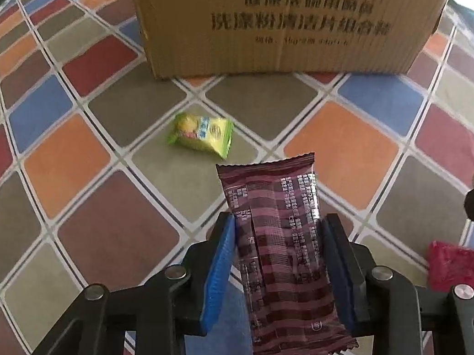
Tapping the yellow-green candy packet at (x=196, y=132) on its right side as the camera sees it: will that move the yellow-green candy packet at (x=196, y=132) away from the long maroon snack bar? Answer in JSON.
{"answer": "yes"}
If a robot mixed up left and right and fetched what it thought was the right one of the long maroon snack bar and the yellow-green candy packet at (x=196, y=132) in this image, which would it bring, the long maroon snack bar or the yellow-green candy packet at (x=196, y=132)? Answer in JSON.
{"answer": "the yellow-green candy packet"}
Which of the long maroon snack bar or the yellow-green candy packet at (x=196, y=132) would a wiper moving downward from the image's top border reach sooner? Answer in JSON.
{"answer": "the yellow-green candy packet"}
